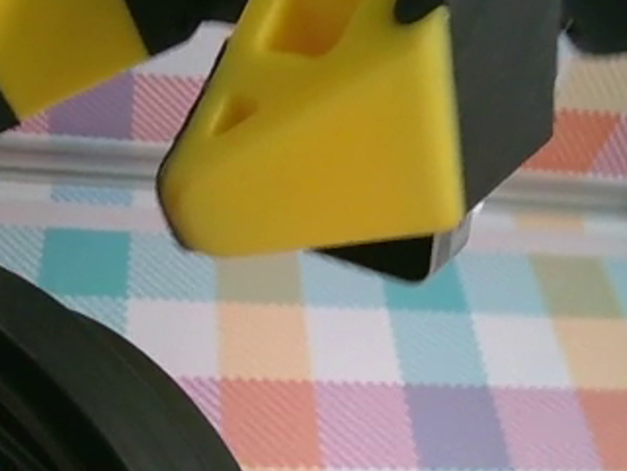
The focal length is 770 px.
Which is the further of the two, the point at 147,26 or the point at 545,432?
the point at 545,432

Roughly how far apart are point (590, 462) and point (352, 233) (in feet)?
2.303

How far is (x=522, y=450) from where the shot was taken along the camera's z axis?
2.344ft

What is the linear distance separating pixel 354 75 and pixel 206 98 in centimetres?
1.9

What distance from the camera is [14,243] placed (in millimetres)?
747

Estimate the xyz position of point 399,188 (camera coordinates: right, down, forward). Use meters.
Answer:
(0.010, -0.006, 0.098)

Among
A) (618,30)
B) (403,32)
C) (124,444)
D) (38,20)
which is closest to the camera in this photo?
(124,444)

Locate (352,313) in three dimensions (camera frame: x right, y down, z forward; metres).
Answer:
(0.038, 0.079, 0.778)

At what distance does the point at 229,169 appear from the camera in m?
0.089

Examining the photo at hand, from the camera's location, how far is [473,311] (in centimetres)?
81.4

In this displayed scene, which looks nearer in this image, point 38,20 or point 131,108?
point 38,20

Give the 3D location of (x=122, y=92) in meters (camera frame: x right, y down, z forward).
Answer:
(-0.193, -0.144, 0.769)

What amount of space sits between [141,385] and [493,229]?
86.3 cm

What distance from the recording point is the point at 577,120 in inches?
34.57

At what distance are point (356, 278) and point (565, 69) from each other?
0.300m

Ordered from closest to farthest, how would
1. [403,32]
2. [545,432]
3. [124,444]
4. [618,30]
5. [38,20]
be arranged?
[124,444]
[403,32]
[38,20]
[618,30]
[545,432]

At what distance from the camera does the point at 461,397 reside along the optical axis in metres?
0.739

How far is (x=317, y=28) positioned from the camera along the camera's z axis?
0.094m

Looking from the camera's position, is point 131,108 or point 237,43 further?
point 131,108

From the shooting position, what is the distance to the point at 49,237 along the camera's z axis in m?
0.760

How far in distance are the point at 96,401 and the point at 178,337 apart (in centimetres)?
66.8

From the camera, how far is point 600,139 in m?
0.901

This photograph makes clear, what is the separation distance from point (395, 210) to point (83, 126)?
29.45 inches
